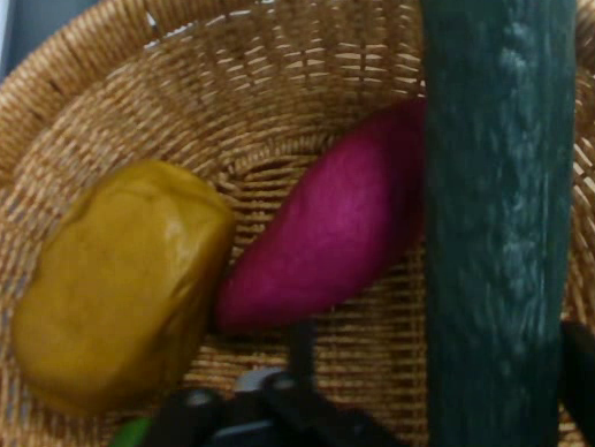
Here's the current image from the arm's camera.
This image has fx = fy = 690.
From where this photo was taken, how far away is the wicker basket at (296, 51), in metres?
0.251 m
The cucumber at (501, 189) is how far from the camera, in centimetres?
16.5 cm
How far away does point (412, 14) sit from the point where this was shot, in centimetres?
23.3 cm
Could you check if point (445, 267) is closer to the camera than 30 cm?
yes
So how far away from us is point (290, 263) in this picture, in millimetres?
229 mm
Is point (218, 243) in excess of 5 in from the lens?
yes
